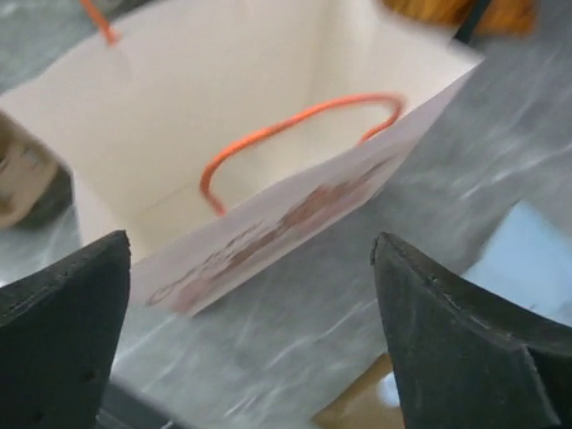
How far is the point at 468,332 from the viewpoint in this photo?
0.082 metres

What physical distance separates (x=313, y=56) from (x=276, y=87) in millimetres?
32

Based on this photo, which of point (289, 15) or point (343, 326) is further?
point (343, 326)

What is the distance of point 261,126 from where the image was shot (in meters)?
0.360

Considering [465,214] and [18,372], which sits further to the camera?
[465,214]

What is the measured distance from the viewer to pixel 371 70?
0.299m

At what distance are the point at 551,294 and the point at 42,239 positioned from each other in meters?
0.486

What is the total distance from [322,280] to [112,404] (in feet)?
0.733

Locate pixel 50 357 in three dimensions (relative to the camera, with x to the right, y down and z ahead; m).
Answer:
(-0.046, 0.027, 0.097)

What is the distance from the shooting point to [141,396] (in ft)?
1.517

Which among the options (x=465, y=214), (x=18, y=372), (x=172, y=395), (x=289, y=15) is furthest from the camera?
(x=465, y=214)

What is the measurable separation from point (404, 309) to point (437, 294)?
0.024 metres

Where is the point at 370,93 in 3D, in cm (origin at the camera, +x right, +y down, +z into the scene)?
(5.3, -7.6, 31.0)

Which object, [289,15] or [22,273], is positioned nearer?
[289,15]

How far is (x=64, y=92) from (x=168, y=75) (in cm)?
5.9

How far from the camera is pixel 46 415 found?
9.6cm

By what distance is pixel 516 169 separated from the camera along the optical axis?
0.524 metres

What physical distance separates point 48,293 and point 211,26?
0.691 ft

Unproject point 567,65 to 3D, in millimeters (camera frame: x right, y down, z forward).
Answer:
(313, -165, 551)

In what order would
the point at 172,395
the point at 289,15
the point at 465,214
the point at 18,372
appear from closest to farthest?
the point at 18,372 < the point at 289,15 < the point at 172,395 < the point at 465,214

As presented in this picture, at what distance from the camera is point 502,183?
0.520 m

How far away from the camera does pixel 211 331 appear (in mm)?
476

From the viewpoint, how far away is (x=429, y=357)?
0.102 metres
